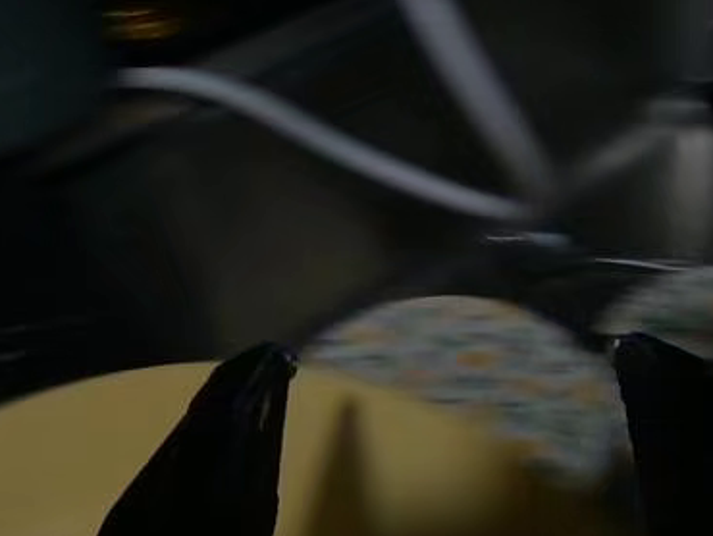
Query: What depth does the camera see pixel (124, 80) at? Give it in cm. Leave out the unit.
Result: 37.4
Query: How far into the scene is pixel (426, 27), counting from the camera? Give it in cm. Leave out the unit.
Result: 30.3
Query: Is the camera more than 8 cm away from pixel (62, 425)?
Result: yes
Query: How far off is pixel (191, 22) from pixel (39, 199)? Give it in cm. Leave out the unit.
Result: 14.1
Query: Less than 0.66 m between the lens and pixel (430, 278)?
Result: yes
